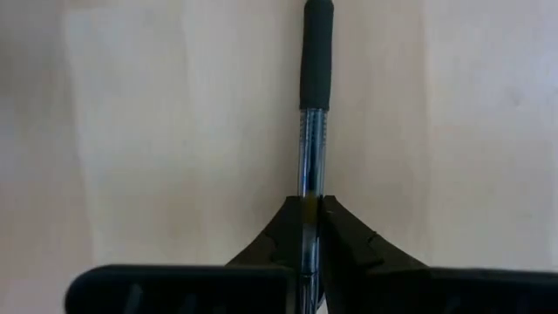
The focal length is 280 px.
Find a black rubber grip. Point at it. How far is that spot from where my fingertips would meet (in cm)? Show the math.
Where the fingertips would meet: at (307, 209), depth ≈ 11.0 cm
Black rubber grip: at (318, 103), depth ≈ 10.2 cm
Forward = object depth - fingertip depth = 10.2 - 11.0 = -0.8 cm
Right of the fingertips ≈ 0.3 cm
Down from the fingertips ≈ -3.9 cm
Straight-line distance = sqrt(forward^2 + right^2 + down^2) = sqrt((-0.8)^2 + 0.3^2 + (-3.9)^2) = 4.0 cm
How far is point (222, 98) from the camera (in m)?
0.108
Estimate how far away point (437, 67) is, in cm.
10.6
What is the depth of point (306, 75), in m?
0.103
